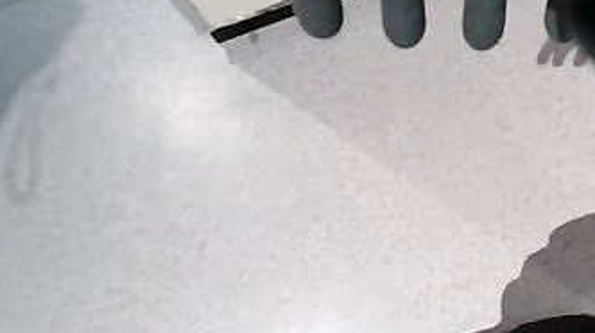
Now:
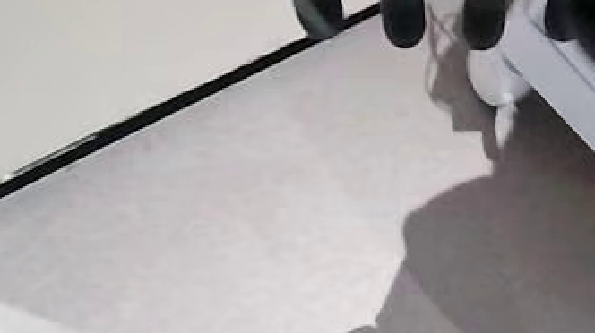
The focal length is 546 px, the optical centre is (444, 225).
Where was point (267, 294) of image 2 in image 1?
[519, 149]
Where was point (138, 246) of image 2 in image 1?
[409, 78]
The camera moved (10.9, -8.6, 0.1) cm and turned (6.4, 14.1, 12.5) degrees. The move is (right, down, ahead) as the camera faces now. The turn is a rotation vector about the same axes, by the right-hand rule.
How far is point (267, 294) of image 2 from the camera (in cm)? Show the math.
Match in image 1: (519, 149)
Lens distortion: small
Corrected for the turn = (519, 149) rotated by (-6.4, -14.1, -12.5) degrees = (373, 211)
Shift in x = 373 − 267 = 106 px
Pixels from centre = 373 − 444 = -71 px
Depth = (focal length × move right − pixels from centre × move ahead) ÷ shift = (546 × 10.9 − (-71) × 0.1) ÷ 106 = (5951.4 − (-7.1)) ÷ 106 = 5958.5 ÷ 106 = 56.2 cm
